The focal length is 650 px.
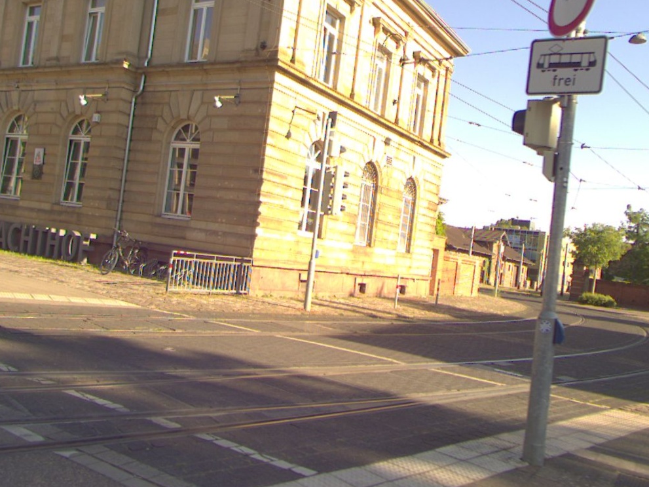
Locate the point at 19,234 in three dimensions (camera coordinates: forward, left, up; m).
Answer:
(21.29, 10.06, 0.29)

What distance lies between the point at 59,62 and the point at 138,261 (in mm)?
7654

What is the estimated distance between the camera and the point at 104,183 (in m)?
19.3

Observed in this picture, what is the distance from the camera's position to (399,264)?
24.6 meters

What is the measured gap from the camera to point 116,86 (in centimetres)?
1936

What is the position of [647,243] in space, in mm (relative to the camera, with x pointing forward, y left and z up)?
(59435, -29667, -22)

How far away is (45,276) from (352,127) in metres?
10.1

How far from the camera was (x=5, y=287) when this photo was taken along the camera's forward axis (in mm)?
12277

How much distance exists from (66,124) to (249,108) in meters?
7.04

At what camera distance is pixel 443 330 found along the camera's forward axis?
15.4m

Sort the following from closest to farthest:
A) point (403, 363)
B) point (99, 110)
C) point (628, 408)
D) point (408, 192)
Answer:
1. point (628, 408)
2. point (403, 363)
3. point (99, 110)
4. point (408, 192)

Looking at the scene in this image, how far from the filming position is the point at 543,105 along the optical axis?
5.36 meters

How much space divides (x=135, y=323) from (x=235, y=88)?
29.8 ft

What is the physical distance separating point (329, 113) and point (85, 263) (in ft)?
27.3

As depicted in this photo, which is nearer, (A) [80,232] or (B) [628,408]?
(B) [628,408]

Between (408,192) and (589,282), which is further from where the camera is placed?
(589,282)

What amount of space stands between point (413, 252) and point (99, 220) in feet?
39.5

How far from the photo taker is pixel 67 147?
20.8 m

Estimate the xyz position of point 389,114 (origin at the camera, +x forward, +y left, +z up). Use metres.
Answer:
(22.93, -2.32, 4.41)

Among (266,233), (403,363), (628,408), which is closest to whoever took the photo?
(628,408)

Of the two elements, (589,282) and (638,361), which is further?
(589,282)

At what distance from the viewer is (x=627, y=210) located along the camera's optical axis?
6155cm

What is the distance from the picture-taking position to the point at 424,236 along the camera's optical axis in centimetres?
2623
